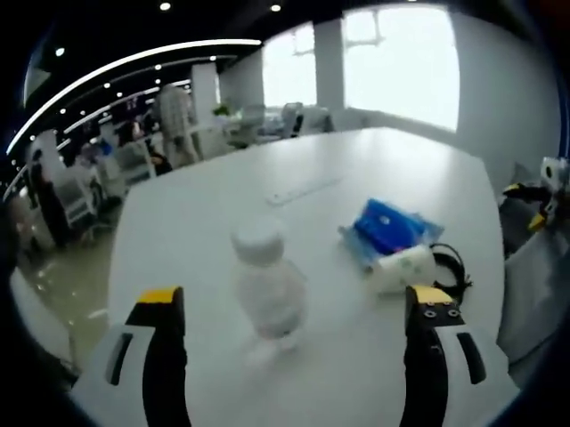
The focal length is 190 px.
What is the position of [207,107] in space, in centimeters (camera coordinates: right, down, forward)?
(-241.0, -295.7, 443.5)

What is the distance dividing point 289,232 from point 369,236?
0.157 meters

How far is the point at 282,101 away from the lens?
3.690 metres

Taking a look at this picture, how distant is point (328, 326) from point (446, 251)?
294 mm

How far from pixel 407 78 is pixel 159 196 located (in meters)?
2.771

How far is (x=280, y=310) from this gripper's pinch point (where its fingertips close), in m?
0.024

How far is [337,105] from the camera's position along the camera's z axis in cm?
267.5

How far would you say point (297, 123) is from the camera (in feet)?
7.453

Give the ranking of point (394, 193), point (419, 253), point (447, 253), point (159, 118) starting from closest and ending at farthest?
1. point (419, 253)
2. point (447, 253)
3. point (394, 193)
4. point (159, 118)

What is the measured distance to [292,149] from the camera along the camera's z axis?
3.098ft

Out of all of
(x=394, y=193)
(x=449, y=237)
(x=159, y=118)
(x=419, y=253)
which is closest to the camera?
(x=419, y=253)

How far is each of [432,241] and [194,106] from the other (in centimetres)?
576.7

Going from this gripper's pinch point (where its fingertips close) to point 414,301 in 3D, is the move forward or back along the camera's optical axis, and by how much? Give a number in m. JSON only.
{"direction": "back", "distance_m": 0.041}

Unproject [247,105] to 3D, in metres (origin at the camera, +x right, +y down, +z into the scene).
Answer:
(-1.265, -2.949, 4.614)

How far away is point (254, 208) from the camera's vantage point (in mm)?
461

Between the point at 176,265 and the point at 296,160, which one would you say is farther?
the point at 296,160

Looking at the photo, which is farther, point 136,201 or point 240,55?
point 240,55

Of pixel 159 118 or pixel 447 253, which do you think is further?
pixel 159 118

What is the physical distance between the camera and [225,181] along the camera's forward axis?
0.619 m

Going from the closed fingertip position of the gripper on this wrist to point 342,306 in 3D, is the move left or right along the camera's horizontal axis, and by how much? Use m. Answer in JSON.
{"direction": "right", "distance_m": 0.073}

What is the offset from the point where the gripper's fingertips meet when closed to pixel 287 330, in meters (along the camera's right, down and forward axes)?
(-0.002, 0.056, 0.019)

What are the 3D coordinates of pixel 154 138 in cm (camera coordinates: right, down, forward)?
(-207.3, -108.8, 213.5)

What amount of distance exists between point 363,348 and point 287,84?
4.282 metres

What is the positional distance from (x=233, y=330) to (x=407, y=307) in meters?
0.212

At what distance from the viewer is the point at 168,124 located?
1858 mm

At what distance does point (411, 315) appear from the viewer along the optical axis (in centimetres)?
7.7

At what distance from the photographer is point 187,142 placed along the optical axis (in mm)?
2159
